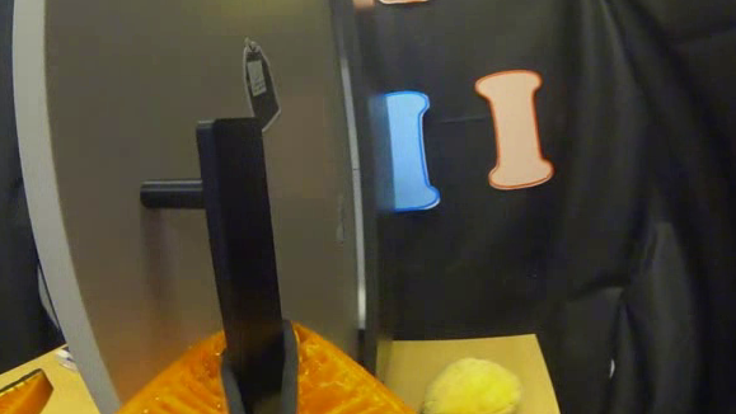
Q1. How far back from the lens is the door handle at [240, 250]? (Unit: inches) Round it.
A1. 4 in

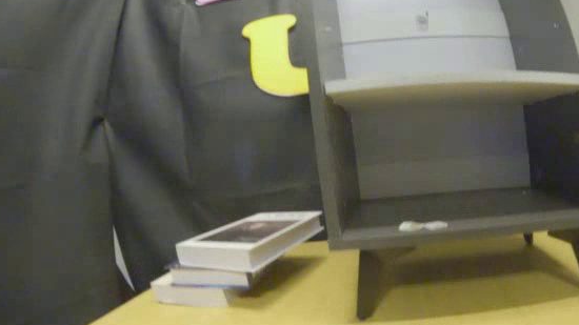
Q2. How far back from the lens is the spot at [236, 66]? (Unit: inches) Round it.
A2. 18 in

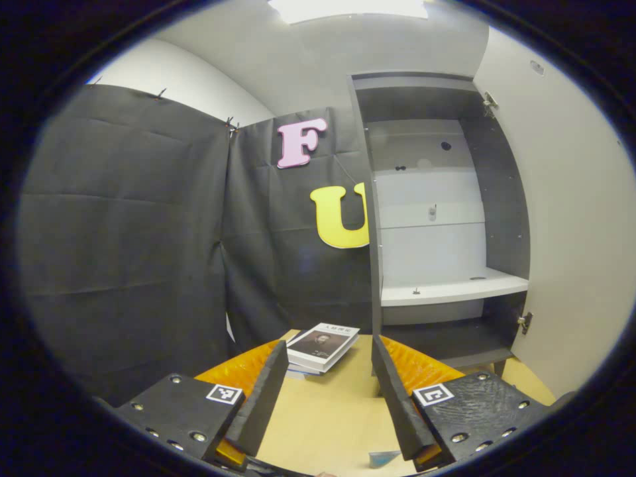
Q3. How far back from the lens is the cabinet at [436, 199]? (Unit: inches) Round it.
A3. 11 in

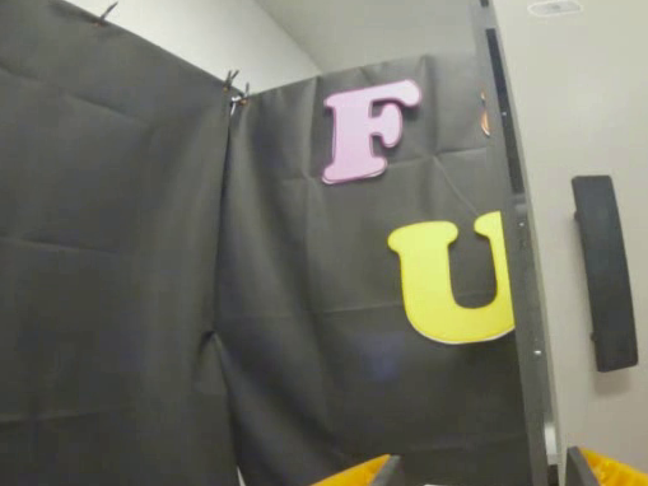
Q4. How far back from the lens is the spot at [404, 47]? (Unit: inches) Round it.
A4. 100 in

